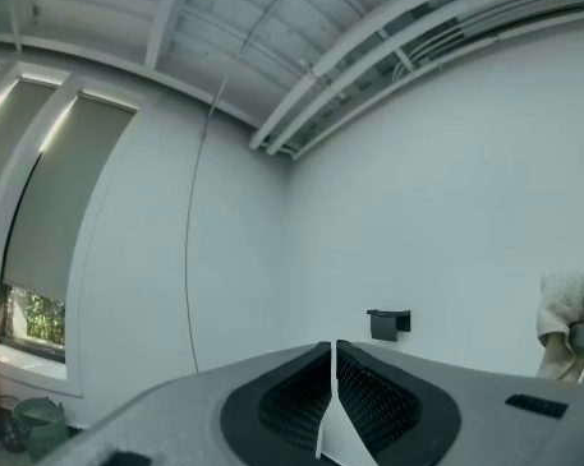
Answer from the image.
> The spot at pixel (486, 183) closer than 1 meter to the lens? Return a boolean.
true
> Is the separation between the spot at pixel (208, 218) and the camera under 0.6 meters? Return a boolean.
false
> I need to know: is the spot at pixel (325, 185) over 3 meters from the camera? Return a boolean.
false
> From the camera, how far is the spot at pixel (288, 87)?
Approximately 1.55 meters.
> Depth of the spot at pixel (146, 233) from the viewer?
Looks like 1.24 meters.
> Ranking the spot at pixel (295, 92) and the spot at pixel (252, 189) by distance from the camera, which comes out farther?
The spot at pixel (252, 189) is deeper.
